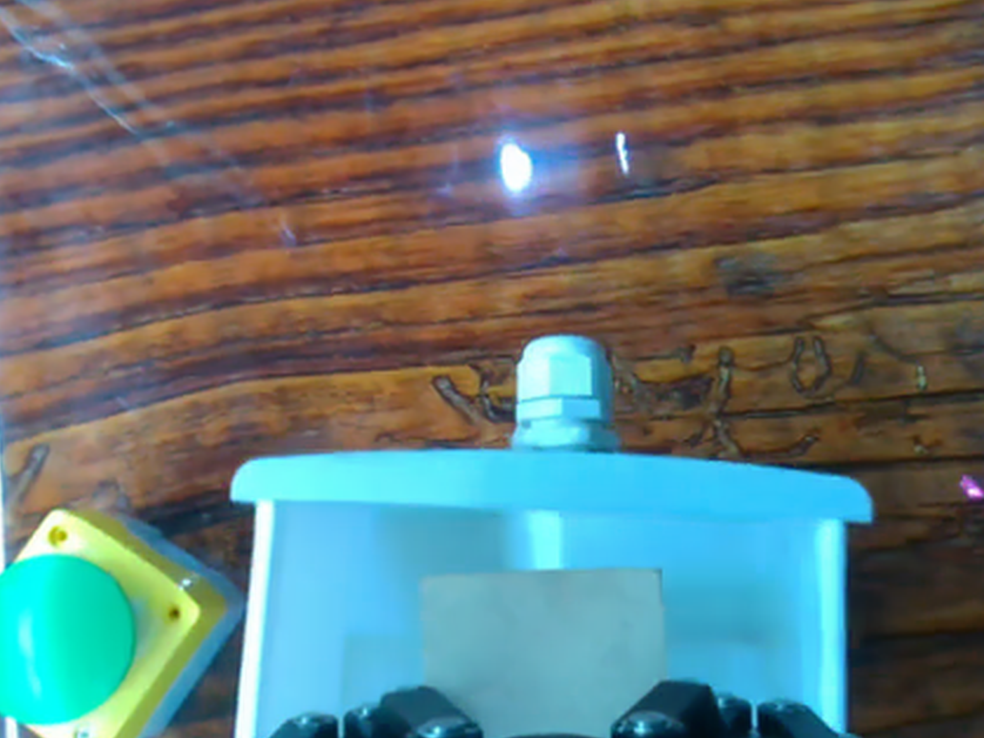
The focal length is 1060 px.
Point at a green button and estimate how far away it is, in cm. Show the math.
Pixel: (50, 633)
Endpoints: (50, 555), (50, 722)
Size in the image = 722 − 555 = 167 px
Real size ≈ 5.7 cm
Depth = focal length × real size / size in the image = 1060 × 5.7 / 167 = 36.2 cm
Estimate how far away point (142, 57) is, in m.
0.497
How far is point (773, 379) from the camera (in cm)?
47.1
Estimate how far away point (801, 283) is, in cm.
47.7
